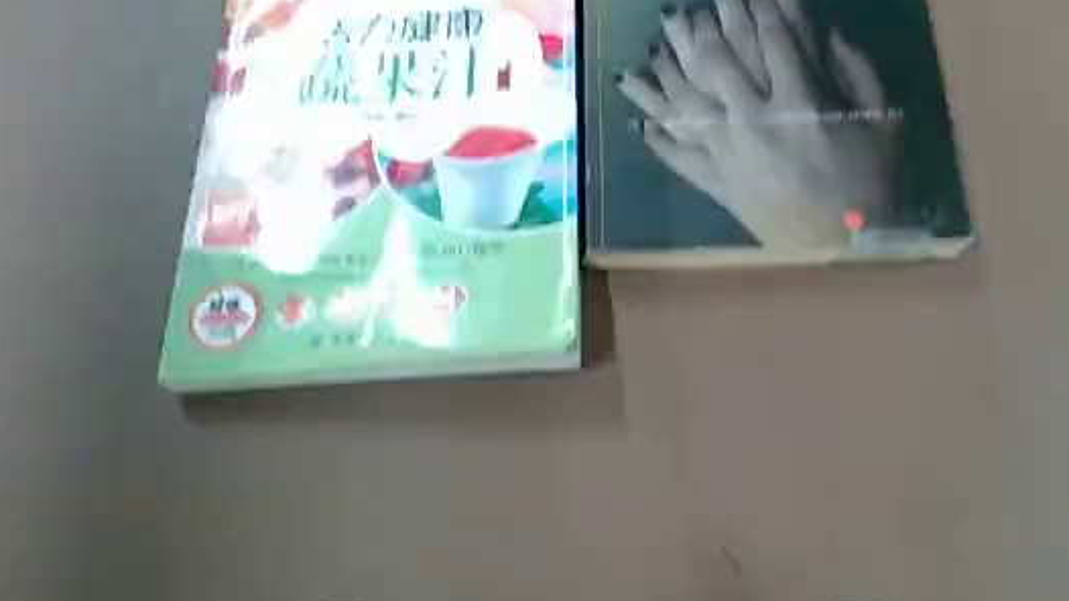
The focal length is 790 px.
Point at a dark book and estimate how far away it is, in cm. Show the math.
Pixel: (769, 118)
Edges: (588, 84), (937, 64)
Size in pixels = sqrt((937 - 588)^2 + (84 - 64)^2) = 350 px
Physical size: about 15.9 cm
Distance = focal length * physical size / size in pixels = 790 * 15.9 / 350 = 35.9 cm
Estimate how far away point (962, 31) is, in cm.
37.8
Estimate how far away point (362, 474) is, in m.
0.310
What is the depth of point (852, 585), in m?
0.291
